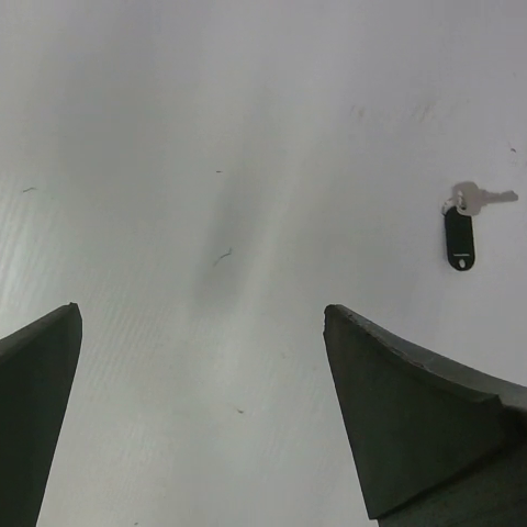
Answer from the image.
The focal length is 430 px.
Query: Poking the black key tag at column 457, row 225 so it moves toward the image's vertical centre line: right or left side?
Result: Right
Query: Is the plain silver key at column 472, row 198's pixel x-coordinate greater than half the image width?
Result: Yes
